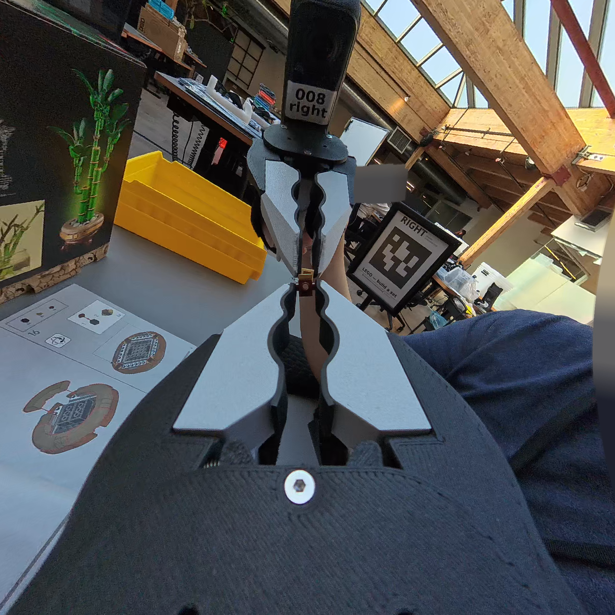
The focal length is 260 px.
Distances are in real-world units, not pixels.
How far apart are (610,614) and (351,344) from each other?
291 millimetres

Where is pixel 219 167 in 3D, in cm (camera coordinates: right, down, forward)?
(-79.0, -125.9, 231.8)

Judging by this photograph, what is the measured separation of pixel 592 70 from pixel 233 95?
17.423 ft

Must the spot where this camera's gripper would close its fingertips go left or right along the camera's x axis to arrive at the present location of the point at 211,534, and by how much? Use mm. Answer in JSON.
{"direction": "left", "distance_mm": 16}

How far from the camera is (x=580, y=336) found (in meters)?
0.290

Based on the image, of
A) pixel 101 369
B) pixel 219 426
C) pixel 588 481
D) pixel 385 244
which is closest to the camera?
pixel 219 426

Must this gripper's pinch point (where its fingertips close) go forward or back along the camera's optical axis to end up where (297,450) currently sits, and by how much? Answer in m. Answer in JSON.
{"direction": "forward", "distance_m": 0.202}

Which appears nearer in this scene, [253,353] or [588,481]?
[253,353]

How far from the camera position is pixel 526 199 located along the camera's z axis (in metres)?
4.665

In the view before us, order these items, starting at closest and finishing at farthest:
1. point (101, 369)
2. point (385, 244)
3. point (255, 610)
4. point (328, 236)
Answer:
point (255, 610) → point (328, 236) → point (101, 369) → point (385, 244)

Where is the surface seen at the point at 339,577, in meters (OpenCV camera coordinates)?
(0.005, 0.042, 0.040)

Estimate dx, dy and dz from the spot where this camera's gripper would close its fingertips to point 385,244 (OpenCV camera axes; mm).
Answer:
(271, -204, 737)

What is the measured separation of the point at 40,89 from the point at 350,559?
342mm

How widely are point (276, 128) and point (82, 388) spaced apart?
314 mm

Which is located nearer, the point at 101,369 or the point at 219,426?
the point at 219,426

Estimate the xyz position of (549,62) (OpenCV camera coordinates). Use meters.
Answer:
(4.071, -4.119, 4.340)

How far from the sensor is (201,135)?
2.345 metres

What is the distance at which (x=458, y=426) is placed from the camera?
2.54 inches

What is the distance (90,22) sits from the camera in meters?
1.570

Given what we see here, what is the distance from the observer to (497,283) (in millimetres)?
3443

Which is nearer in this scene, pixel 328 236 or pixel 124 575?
pixel 124 575

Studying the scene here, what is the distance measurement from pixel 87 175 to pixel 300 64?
0.261 meters

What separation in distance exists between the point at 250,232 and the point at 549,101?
5695 millimetres

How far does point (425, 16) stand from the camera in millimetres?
3237

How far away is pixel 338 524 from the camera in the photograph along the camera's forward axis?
0.045m

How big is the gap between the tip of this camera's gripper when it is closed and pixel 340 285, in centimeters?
20.5

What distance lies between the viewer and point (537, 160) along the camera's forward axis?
14.294ft
